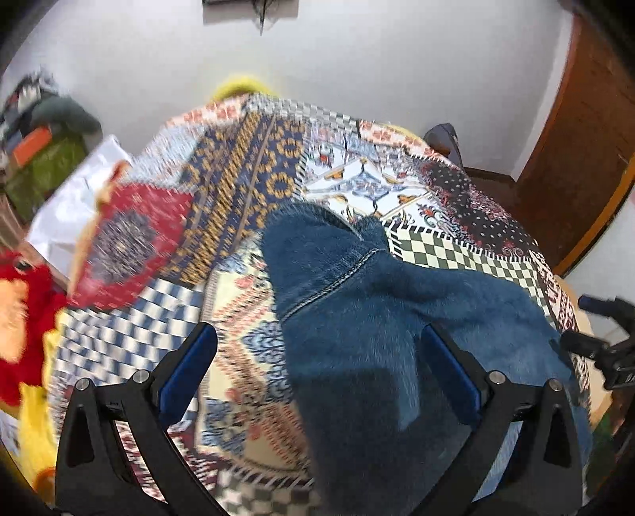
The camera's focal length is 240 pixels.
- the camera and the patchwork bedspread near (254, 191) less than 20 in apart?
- Yes.
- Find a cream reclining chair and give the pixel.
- This image doesn't seem to have a cream reclining chair in it.
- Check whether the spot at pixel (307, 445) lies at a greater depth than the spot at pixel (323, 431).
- Yes.
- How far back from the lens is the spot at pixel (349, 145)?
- 16.2 in.
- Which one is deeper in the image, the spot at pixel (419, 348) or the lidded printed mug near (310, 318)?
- I don't see a lidded printed mug.
